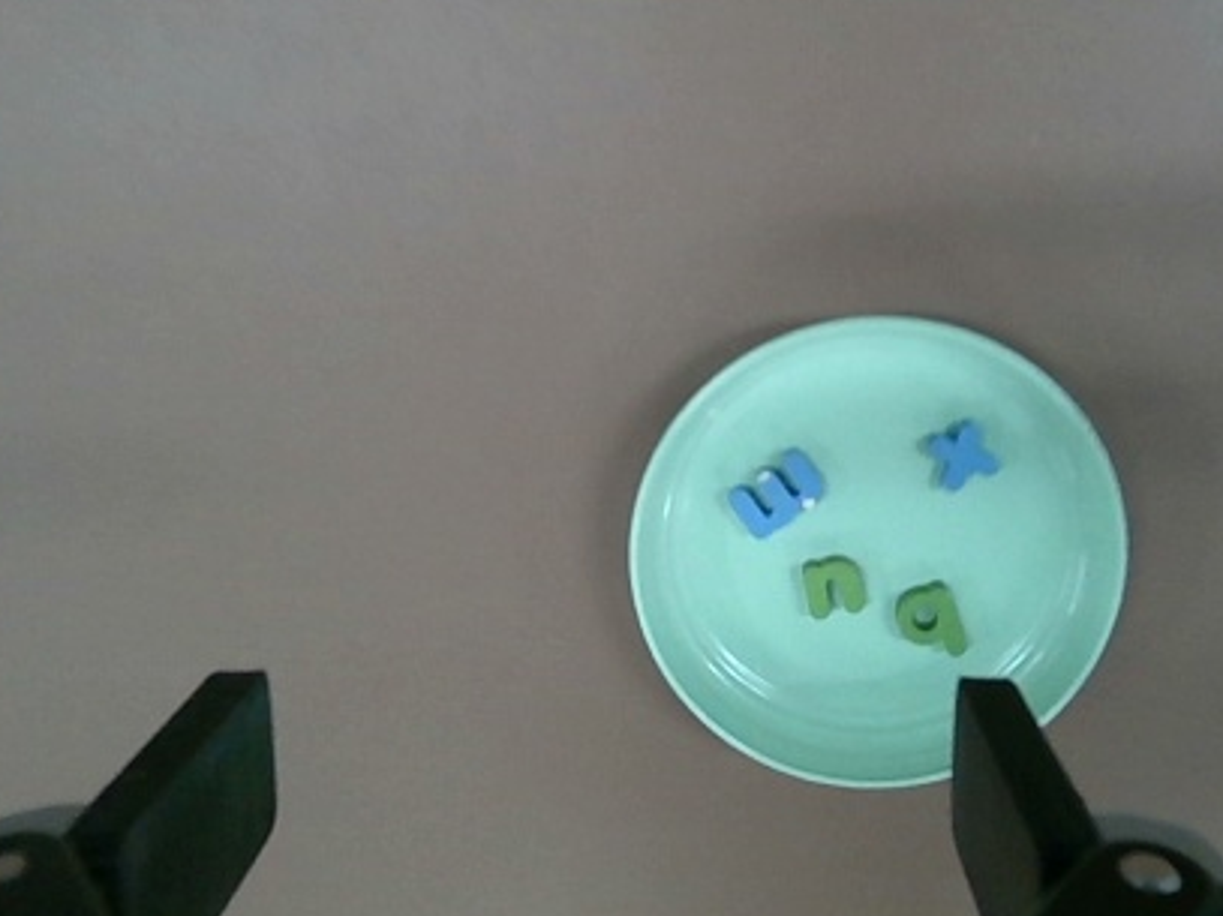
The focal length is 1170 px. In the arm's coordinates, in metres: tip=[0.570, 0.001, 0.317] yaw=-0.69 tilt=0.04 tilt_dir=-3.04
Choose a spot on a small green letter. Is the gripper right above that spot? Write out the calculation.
Small green letter: pixel (927, 608)
Where the gripper would land: (683, 362)
Offset right in the image ≈ 0.101 m
Offset up in the image ≈ -0.107 m
Image right, in the arm's axes = (cos(yaw), sin(yaw)) = (cos(-0.69), sin(-0.69)) = (0.771, -0.637)
Image up, in the arm's axes = (-sin(yaw), cos(yaw)) = (0.637, 0.771)
Move = offset right · image right + offset up · image up = 0.101 · (0.771, -0.637) + (-0.107) · (0.637, 0.771) = (0.010, -0.147) m
Goal = tip + move = (0.570, 0.001) + (0.010, -0.147) = (0.580, -0.146) m
Length of the move = √(0.010² + (-0.147)²) = 0.147 m
Lined up (within 0.02 m)? 0.147 ≥ 0.02, so no
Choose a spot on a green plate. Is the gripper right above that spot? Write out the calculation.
Green plate: pixel (839, 698)
Where the gripper would land: (683, 362)
Offset right in the image ≈ 0.065 m
Offset up in the image ≈ -0.149 m
Image right, in the arm's axes = (cos(yaw), sin(yaw)) = (cos(-0.69), sin(-0.69)) = (0.771, -0.637)
Image up, in the arm's axes = (-sin(yaw), cos(yaw)) = (0.637, 0.771)
Move = offset right · image right + offset up · image up = 0.065 · (0.771, -0.637) + (-0.149) · (0.637, 0.771) = (-0.045, -0.156) m
Goal = tip + move = (0.570, 0.001) + (-0.045, -0.156) = (0.525, -0.155) m
Length of the move = √((-0.045)² + (-0.156)²) = 0.162 m
Lined up (within 0.02 m)? 0.162 ≥ 0.02, so no
